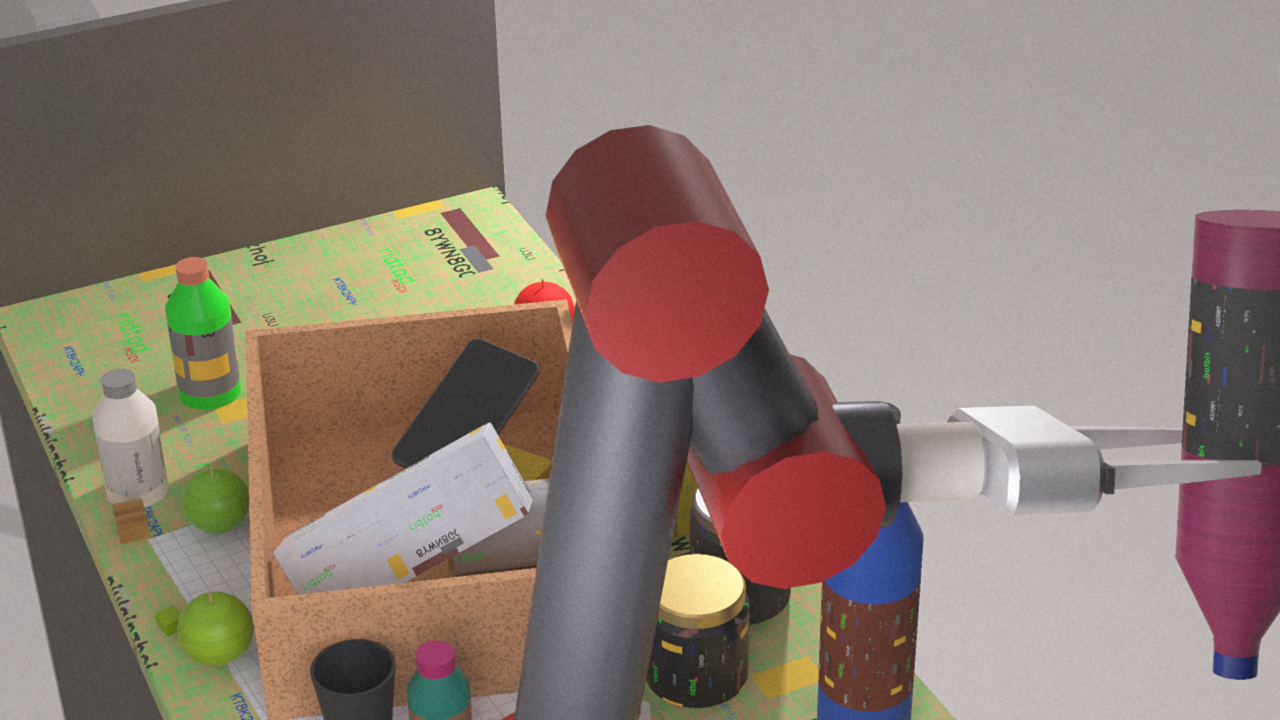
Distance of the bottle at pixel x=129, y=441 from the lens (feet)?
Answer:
6.7 ft
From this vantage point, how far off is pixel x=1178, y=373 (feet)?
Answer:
12.7 ft
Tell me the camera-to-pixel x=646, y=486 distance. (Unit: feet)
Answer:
4.5 ft
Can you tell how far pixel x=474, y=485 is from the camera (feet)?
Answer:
6.1 ft
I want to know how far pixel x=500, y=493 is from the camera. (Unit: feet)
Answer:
6.1 ft
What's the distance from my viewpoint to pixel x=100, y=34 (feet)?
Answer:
7.4 ft
